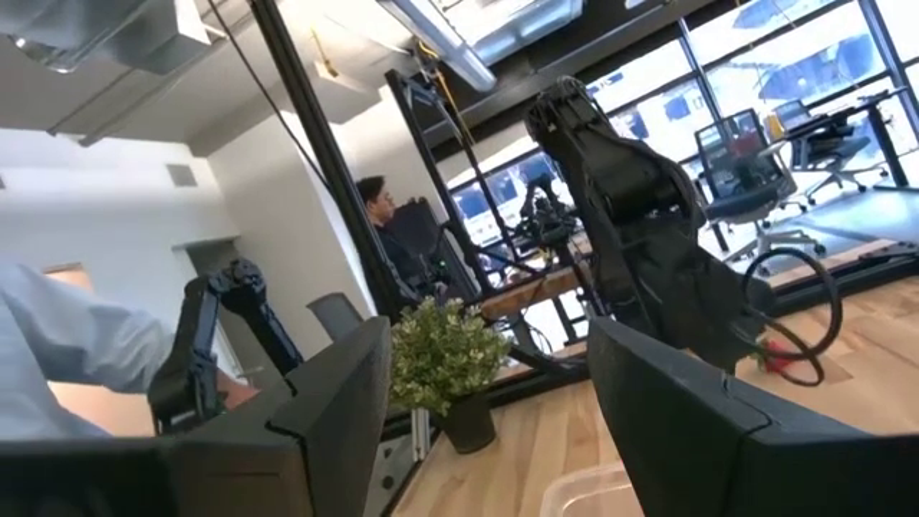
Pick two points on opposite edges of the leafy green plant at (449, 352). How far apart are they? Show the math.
Physical size ~ 15.4 cm
Edges: (446, 411), (452, 301)
Size in pixels = sqrt((452 - 446)**2 + (411 - 301)**2) = 110 px
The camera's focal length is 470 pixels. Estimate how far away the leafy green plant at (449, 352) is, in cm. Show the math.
Depth = focal length * physical size / size in pixels = 470 * 15.4 / 110 = 65.8 cm
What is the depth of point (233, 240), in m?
4.237
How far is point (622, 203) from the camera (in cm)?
42.2
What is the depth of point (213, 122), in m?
4.066
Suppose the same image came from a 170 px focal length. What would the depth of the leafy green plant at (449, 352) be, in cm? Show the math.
Depth = focal length * physical size / size in pixels = 170 * 15.4 / 110 = 23.8 cm
